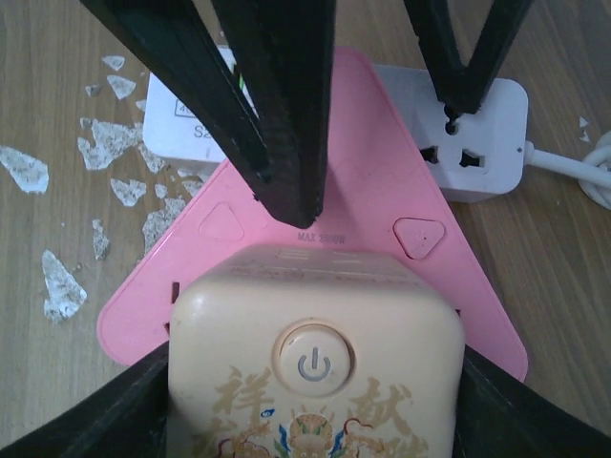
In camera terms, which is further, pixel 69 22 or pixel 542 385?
pixel 69 22

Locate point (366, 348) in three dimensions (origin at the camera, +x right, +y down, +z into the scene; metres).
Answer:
(0.011, 0.022, 0.070)

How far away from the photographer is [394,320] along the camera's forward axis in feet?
0.233

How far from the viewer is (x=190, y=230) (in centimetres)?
12.5

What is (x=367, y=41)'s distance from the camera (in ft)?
0.696

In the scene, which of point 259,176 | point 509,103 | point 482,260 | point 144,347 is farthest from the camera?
point 482,260

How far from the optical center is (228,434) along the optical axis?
0.070 meters

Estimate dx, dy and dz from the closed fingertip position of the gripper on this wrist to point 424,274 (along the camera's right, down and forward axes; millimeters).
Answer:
(38, -18, 28)

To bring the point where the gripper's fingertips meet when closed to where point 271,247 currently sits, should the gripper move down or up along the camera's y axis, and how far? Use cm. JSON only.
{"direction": "up", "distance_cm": 2.8}

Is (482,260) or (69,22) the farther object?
(69,22)

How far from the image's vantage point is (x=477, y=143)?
0.502 ft

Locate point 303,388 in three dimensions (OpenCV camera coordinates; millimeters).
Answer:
(-1, 29, 69)

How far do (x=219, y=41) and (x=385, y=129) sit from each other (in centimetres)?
13.8

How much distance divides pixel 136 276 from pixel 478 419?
107 mm

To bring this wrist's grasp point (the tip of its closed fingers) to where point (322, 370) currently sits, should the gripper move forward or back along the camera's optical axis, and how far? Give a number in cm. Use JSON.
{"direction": "back", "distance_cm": 2.7}

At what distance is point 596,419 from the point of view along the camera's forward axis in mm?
153

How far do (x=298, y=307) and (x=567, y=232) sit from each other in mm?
168

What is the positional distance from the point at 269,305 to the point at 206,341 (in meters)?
0.014

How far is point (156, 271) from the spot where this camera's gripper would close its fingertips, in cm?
6.2

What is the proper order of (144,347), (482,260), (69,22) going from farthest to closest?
(69,22), (482,260), (144,347)

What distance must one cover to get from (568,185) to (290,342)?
18.5 cm

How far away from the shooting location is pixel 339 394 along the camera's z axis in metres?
0.070

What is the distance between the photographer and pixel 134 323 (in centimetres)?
12.4

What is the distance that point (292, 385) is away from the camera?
0.227 feet

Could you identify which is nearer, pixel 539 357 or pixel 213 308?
pixel 213 308

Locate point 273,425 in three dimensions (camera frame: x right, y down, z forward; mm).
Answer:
(-6, 37, 70)
